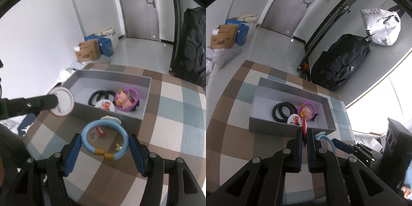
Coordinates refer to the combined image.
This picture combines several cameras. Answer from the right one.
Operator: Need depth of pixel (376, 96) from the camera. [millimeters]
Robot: 486 mm
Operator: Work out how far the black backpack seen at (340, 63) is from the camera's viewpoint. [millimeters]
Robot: 494 mm
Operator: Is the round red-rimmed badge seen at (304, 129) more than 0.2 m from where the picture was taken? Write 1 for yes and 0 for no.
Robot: 0
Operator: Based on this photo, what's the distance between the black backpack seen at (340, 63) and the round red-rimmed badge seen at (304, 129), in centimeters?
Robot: 49.1 cm
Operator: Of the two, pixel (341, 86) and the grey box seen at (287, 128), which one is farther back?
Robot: Pixel (341, 86)
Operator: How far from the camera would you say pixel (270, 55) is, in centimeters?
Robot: 109.6 cm
